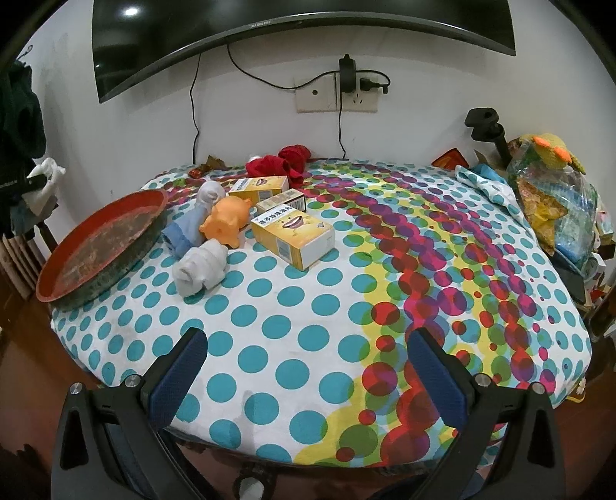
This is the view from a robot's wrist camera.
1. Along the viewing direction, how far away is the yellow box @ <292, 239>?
23.4 cm
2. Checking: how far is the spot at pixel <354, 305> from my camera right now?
20.2 cm
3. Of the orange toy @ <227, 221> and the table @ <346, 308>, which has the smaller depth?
the table
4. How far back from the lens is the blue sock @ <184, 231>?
25.9 cm
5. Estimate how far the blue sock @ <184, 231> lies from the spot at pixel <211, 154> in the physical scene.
37.2 cm
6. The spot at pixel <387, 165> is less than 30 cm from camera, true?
no
